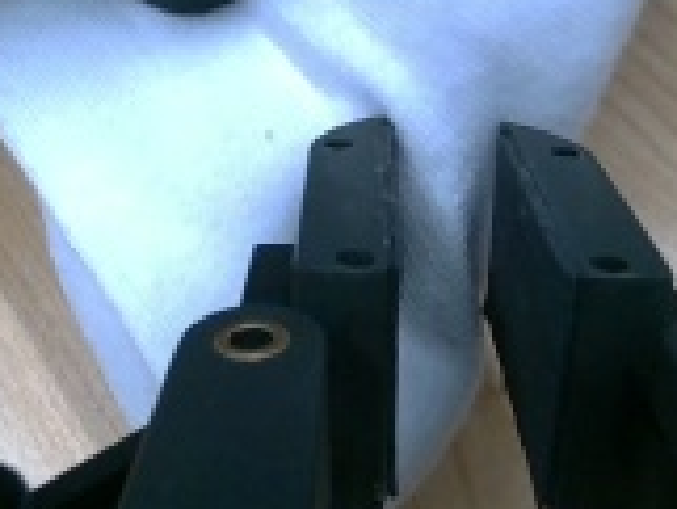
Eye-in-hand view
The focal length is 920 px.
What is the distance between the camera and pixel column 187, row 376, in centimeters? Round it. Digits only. 7
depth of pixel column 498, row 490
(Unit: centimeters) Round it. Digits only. 11
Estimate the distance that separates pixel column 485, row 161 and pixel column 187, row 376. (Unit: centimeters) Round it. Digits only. 5
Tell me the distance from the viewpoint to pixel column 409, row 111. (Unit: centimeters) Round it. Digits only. 11
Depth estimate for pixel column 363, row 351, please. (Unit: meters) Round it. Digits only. 0.07
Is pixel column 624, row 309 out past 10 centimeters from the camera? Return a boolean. false
